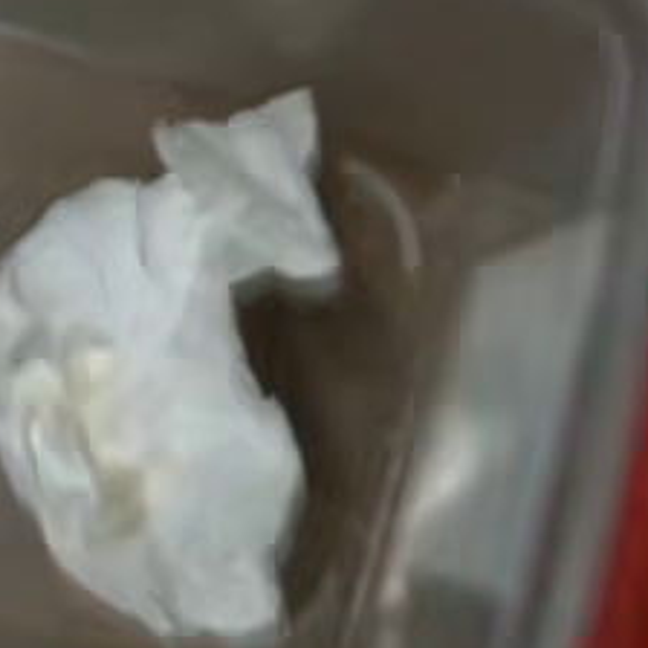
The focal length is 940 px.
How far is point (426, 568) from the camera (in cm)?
23.7
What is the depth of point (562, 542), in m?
0.167
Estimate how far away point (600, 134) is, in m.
0.196
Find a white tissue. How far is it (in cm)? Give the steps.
Location: (146, 446)
Edge pixels: (111, 602), (185, 122)
Size in the image = √((185 − 111)² + (602 − 122)²) = 486 px
Real size ≈ 10.2 cm
Depth = focal length × real size / size in the image = 940 × 10.2 / 486 = 19.7 cm
